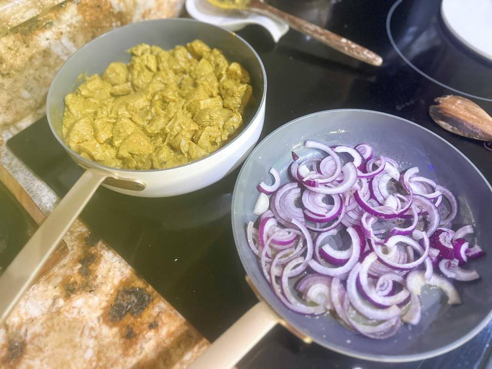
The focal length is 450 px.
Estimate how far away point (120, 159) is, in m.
0.573
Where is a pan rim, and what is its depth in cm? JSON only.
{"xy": [179, 167], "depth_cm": 51.0}
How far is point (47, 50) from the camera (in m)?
0.666
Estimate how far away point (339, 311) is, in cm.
48.9
